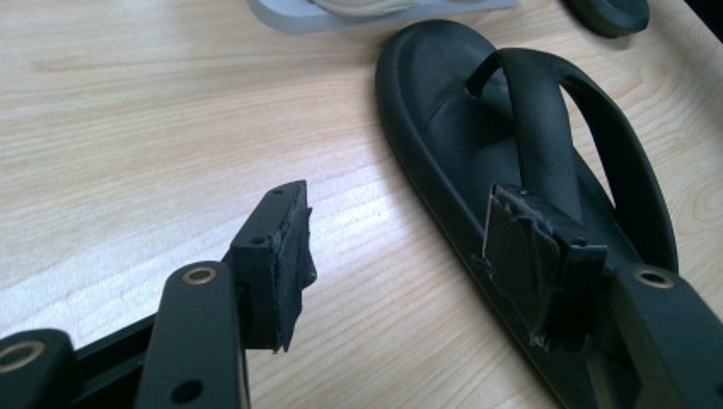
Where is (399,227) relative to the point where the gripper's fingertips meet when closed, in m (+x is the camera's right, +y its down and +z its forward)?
(0.010, 0.010, 0.082)

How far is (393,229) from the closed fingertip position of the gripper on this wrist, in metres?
0.081

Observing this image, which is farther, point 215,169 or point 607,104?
point 607,104

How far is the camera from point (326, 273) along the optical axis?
6.73 inches

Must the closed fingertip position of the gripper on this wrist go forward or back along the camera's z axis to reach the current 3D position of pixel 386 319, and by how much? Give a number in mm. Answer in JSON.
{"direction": "forward", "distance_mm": 60}

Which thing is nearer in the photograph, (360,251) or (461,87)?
(360,251)

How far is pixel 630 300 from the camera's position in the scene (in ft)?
0.204

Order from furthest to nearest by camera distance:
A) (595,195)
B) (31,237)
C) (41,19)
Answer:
(595,195)
(41,19)
(31,237)

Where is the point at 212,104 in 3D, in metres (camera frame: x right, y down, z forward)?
(-0.076, -0.051, 0.187)

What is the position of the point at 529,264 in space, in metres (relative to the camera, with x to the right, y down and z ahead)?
(0.038, 0.014, 0.084)

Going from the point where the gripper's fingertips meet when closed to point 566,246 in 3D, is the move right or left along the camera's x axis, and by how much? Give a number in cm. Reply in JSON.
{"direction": "right", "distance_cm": 3.0}

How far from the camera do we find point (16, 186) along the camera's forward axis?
0.474 feet

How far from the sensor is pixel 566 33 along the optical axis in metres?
0.330

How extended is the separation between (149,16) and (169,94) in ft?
0.169

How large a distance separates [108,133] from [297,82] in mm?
97

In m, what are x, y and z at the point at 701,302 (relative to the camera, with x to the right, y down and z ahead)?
(0.056, 0.016, 0.061)

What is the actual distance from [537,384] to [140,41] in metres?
0.265

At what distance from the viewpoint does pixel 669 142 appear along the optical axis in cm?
31.2

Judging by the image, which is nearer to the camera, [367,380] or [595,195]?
[367,380]

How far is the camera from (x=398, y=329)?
171mm

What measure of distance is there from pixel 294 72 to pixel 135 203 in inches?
4.32

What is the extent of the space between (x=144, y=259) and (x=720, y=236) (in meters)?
0.387

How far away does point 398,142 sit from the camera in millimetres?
198

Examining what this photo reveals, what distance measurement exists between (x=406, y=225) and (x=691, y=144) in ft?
0.993

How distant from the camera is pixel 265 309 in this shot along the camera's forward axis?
0.248 feet

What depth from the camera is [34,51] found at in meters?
0.168

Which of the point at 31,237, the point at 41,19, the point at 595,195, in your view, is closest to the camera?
the point at 31,237
